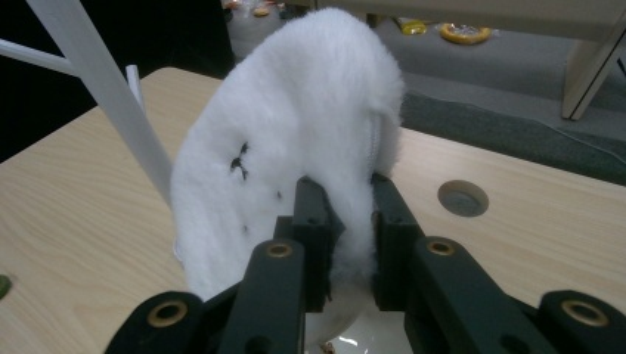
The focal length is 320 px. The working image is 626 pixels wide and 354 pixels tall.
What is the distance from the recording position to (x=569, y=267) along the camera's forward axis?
0.889 feet

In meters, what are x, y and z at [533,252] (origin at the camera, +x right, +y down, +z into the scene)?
(0.196, 0.068, 0.282)

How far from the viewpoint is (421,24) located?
203.9 cm

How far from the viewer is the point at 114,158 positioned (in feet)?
1.370

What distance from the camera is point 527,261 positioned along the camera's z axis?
27.7 cm

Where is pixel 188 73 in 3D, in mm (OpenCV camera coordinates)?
(-219, -183, 563)

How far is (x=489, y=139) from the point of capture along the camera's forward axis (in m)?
1.333

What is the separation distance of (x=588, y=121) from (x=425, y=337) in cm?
173.3

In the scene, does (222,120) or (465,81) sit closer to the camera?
(222,120)

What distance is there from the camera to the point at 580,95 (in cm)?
129.3

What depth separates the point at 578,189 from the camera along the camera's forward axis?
323 millimetres

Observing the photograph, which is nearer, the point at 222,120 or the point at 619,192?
the point at 222,120

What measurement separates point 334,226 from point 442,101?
5.274 ft

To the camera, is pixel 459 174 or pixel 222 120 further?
pixel 459 174

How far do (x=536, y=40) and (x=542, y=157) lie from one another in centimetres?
100.9

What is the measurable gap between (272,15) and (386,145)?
272.2cm

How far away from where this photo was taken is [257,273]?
61mm
